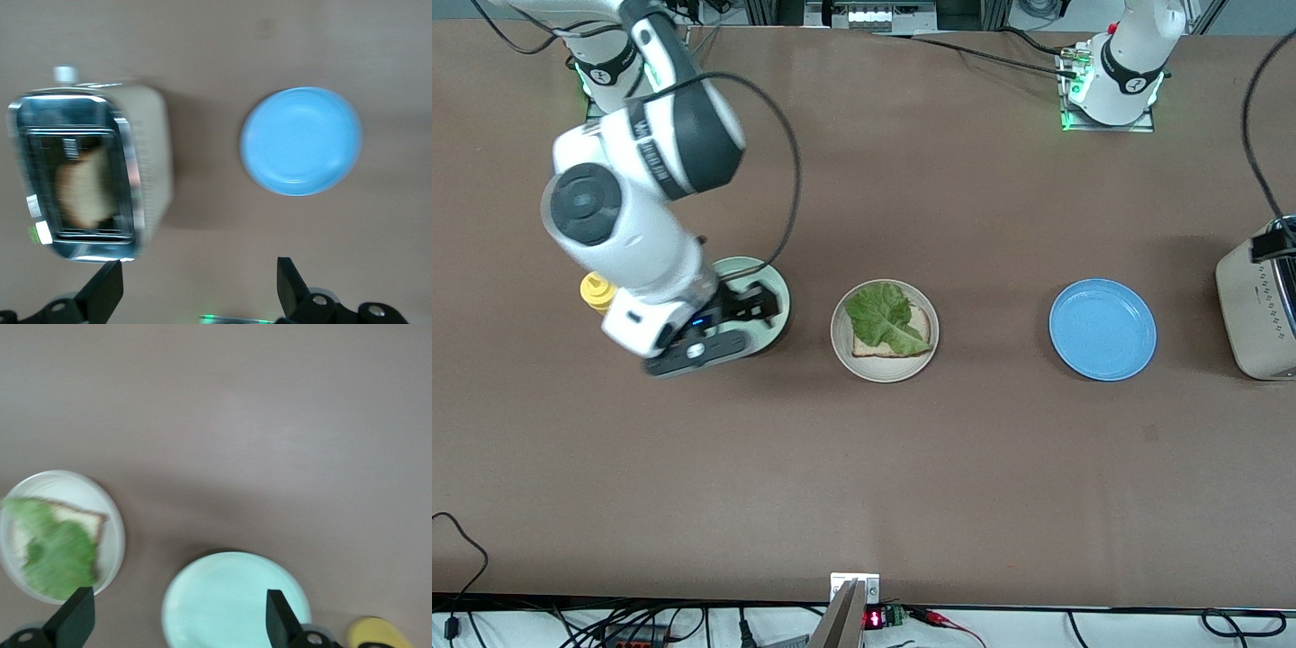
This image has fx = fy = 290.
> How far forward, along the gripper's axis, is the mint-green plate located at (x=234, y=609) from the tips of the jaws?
9.5 in.
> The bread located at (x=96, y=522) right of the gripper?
No.
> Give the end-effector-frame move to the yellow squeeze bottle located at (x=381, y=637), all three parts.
Right 9.4 in, then down 5.8 in, then forward 7.2 in.
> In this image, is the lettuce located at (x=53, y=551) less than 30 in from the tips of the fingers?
Yes.
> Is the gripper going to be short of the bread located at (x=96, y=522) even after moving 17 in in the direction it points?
No.
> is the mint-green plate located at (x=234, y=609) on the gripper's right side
Yes.
